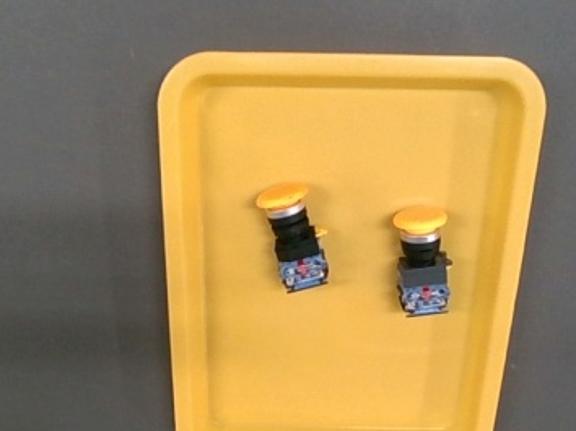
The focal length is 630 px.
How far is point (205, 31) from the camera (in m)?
0.442
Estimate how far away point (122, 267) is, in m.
0.509
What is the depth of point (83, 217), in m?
0.495
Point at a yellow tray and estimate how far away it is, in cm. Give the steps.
Position in the image: (210, 314)
Opposite edges: (167, 258), (522, 264)
Size in the image = sqrt((522 - 167)^2 + (264 - 258)^2) = 355 px
True size: about 26.7 cm
Depth = focal length * true size / size in the image = 630 * 26.7 / 355 = 47.4 cm
